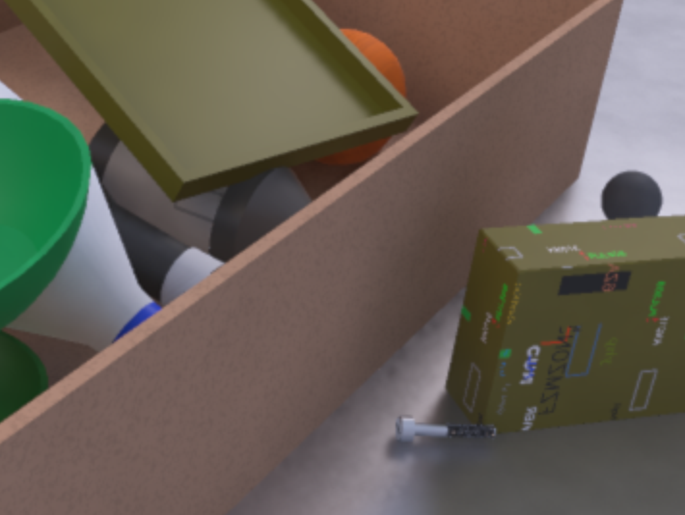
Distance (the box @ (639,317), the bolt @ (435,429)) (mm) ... 102
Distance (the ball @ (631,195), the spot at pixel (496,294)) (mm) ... 229
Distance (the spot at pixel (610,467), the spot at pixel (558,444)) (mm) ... 25
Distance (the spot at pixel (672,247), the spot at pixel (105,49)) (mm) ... 284
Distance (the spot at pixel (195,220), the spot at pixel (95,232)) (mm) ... 127
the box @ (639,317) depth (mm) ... 645
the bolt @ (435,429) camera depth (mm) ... 634
